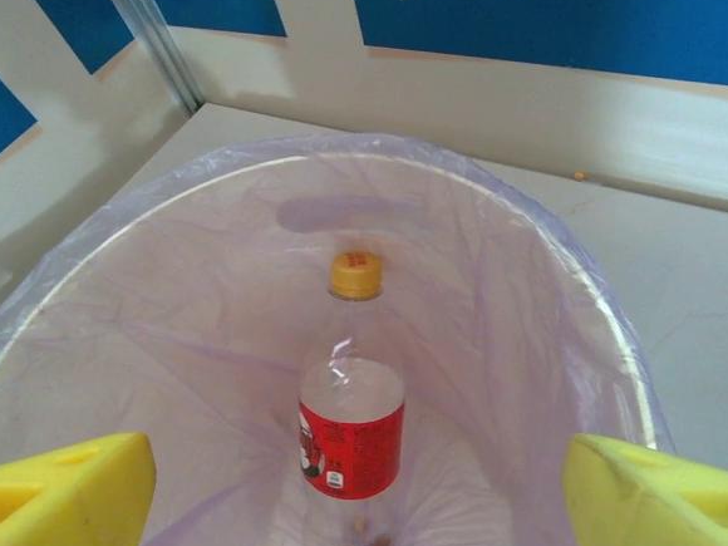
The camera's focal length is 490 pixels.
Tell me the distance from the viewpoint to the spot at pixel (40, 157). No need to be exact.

71 cm

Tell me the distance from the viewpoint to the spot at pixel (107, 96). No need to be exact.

77 cm

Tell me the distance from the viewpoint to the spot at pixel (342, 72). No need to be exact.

68 cm

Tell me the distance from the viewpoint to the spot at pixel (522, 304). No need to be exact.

24 cm

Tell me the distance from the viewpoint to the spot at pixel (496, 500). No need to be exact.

41 cm

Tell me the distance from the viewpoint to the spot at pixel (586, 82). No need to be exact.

51 cm

